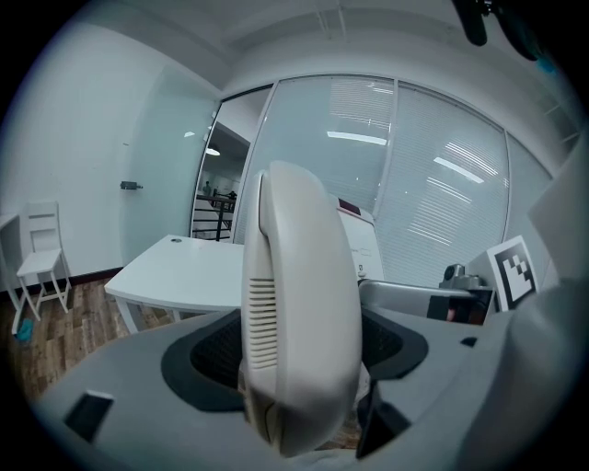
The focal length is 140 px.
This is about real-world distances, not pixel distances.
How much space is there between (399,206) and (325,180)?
0.480 m

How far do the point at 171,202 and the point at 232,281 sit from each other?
4.724 ft

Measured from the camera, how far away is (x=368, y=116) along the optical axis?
67.3 cm

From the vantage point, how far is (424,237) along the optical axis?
0.632 metres

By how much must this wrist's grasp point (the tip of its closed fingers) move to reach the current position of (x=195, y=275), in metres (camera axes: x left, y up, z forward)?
(0.377, -0.088, 0.321)

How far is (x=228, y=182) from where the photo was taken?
193.13 inches

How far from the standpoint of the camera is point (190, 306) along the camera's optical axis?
1.005 feet

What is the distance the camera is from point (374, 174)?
71.9 centimetres

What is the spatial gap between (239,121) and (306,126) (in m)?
1.659

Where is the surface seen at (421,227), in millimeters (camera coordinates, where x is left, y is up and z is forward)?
(-724, 55, 635)

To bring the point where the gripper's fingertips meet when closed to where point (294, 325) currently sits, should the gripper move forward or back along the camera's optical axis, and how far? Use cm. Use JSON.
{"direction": "back", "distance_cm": 4.7}

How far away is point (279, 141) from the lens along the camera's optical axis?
94.7 centimetres

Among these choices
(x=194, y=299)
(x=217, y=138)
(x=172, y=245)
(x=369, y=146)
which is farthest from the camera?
(x=217, y=138)

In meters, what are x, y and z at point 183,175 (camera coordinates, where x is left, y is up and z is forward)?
(1.257, 0.692, 1.212)

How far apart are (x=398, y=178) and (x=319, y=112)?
71.8 cm

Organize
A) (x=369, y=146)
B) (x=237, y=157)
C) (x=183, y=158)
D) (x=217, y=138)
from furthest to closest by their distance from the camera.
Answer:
(x=237, y=157) > (x=217, y=138) > (x=183, y=158) > (x=369, y=146)

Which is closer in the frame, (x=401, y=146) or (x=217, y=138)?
(x=401, y=146)

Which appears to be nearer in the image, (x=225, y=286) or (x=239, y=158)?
(x=225, y=286)

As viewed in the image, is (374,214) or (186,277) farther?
(374,214)

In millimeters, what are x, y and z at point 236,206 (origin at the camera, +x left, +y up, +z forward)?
(533, 271, 1148)

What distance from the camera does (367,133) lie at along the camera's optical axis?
0.697 meters

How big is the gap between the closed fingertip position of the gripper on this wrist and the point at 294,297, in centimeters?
5.0

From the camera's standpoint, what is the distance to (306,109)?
2.717ft

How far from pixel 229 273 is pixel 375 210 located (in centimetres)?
81.8

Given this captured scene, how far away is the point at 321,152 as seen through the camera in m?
0.832

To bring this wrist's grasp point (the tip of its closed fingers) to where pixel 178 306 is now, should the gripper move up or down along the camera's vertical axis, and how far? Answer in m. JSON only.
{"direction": "down", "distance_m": 0.142}

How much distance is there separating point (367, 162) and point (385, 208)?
0.299 m
